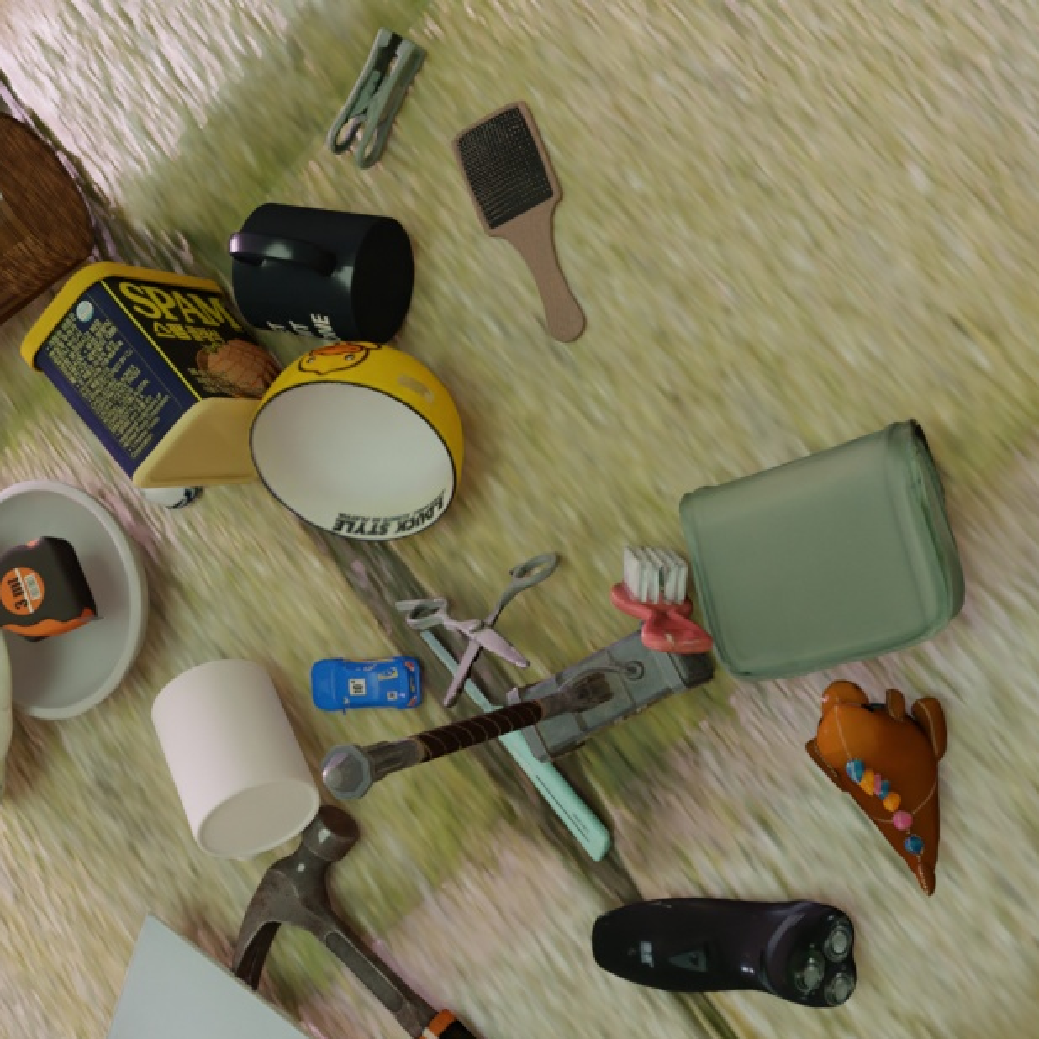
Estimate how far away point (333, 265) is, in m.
0.818
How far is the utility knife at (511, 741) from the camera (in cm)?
87.2
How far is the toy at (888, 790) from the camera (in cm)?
74.5
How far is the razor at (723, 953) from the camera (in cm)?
80.3
